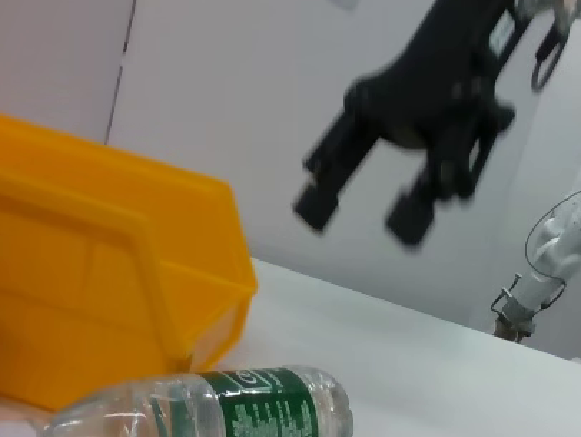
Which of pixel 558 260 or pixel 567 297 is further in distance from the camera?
pixel 567 297

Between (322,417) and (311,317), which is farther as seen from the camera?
(311,317)

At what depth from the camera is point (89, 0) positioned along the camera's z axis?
0.78 meters

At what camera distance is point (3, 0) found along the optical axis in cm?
66.2

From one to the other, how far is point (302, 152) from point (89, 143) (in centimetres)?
33.2

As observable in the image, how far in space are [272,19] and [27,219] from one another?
46.4cm

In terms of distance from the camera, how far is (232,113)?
0.87 meters

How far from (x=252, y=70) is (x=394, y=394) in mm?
384

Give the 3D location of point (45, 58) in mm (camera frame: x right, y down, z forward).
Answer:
(-203, -133, 743)

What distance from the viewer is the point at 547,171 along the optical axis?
7.952 feet

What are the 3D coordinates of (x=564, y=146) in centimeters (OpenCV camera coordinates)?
(76.0, -19.9, 240.0)

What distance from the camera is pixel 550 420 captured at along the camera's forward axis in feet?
2.06

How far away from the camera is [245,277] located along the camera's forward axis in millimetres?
553

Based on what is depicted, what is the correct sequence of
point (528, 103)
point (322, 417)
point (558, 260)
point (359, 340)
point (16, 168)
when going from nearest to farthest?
point (322, 417)
point (16, 168)
point (359, 340)
point (528, 103)
point (558, 260)

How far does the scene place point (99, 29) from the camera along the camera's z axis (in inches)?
32.14

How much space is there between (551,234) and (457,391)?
146.9cm

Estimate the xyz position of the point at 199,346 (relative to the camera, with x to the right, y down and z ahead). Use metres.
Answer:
(-0.048, 0.068, 0.465)

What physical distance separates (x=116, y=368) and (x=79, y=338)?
0.02 m

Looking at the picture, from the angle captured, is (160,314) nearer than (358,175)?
Yes

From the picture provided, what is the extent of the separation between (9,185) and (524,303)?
1.77m

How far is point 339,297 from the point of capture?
0.79 meters

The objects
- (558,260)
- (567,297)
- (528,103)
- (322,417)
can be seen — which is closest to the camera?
(322,417)

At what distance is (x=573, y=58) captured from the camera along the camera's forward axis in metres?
2.37
